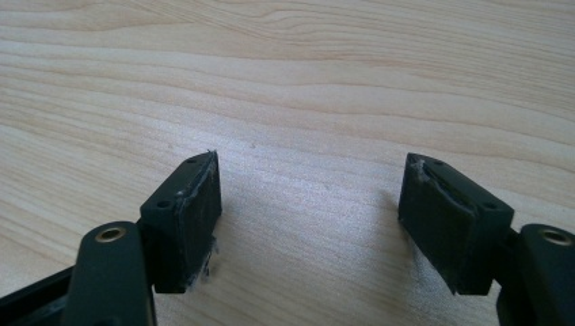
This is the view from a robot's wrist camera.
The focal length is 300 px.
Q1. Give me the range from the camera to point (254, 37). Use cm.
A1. Around 14.9 centimetres

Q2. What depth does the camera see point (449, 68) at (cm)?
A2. Around 13.9 centimetres

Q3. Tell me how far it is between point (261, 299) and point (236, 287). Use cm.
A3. Around 0.9 centimetres

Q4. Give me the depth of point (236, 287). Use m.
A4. Around 0.094 metres

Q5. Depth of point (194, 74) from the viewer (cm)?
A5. Around 13.7 centimetres

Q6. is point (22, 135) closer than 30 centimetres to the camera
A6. Yes

